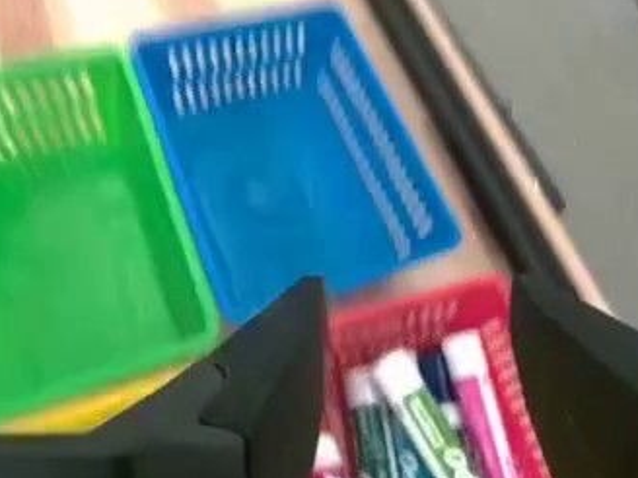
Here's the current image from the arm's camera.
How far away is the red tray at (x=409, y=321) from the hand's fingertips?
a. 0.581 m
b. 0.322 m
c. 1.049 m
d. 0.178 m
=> d.
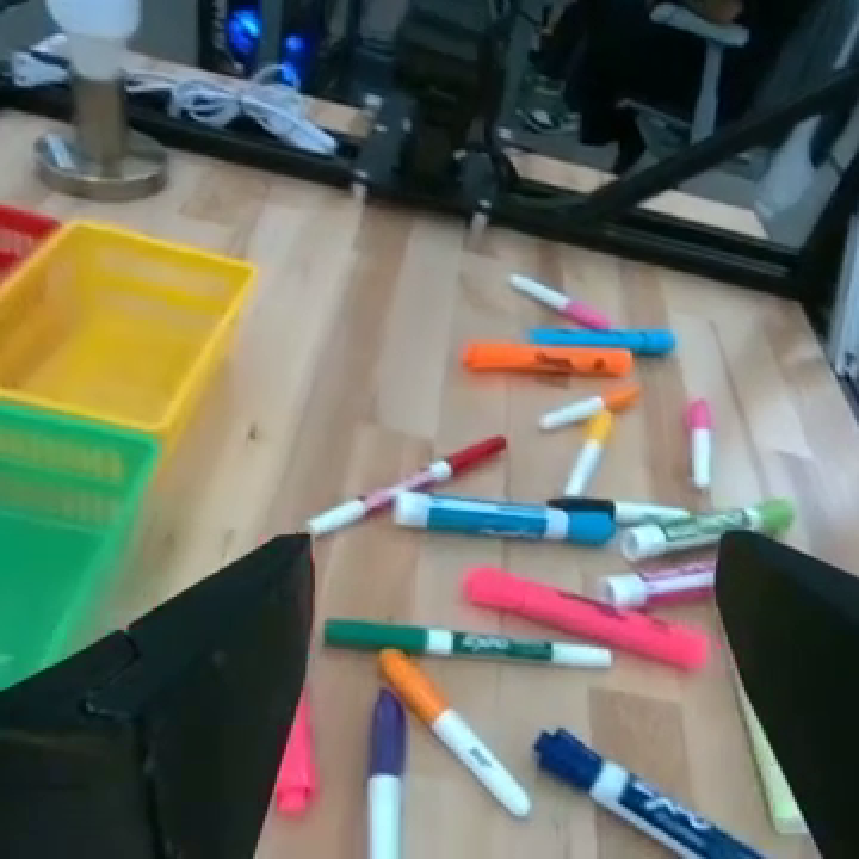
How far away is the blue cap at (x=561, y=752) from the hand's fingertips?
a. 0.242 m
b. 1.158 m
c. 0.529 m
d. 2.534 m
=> a.
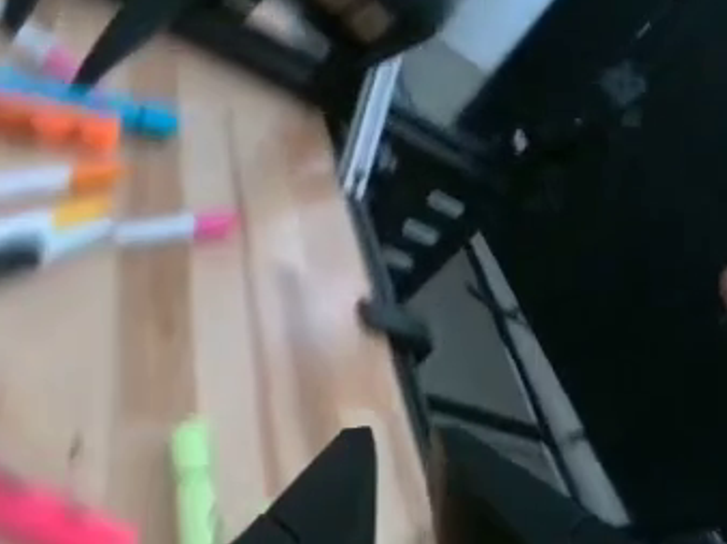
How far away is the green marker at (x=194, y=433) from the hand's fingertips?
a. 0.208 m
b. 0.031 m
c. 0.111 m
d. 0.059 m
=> a.
